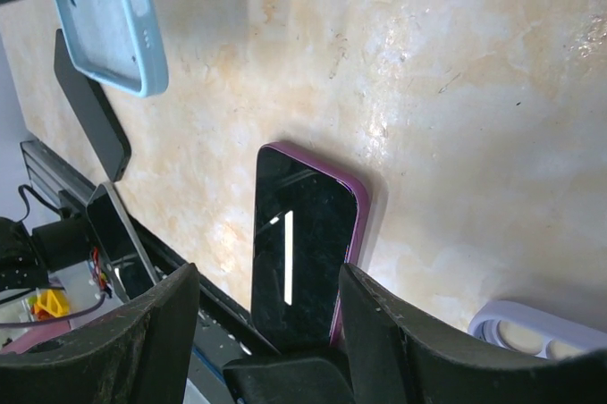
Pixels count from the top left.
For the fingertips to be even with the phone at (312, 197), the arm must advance 0.054 metres.
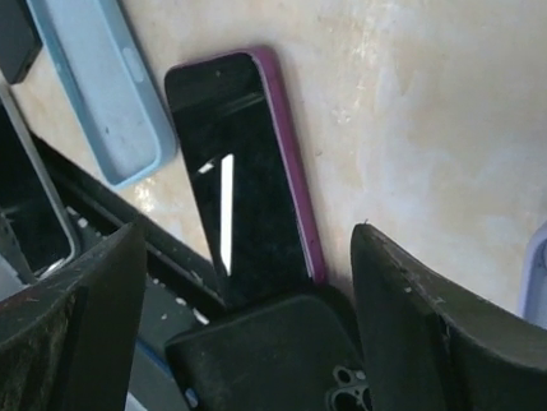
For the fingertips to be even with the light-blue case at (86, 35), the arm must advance 0.181 metres.
